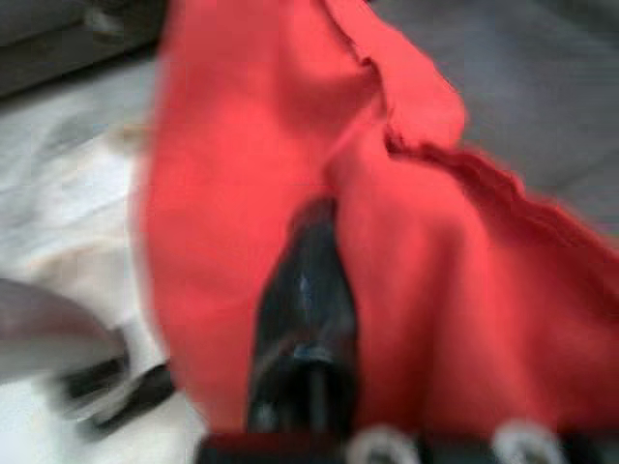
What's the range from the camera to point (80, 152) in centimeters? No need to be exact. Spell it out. One hundred eight centimetres.
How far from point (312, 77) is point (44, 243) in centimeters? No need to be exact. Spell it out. One hundred six centimetres.
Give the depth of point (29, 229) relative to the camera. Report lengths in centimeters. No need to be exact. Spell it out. Ninety-seven centimetres.
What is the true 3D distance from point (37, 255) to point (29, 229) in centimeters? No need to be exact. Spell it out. Eight centimetres.
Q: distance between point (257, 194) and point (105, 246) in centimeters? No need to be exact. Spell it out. Ninety-seven centimetres.
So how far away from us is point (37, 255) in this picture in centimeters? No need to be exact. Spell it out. Ninety-four centimetres.
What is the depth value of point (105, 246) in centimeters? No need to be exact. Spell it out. Ninety-five centimetres.
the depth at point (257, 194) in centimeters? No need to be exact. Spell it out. Ten centimetres.
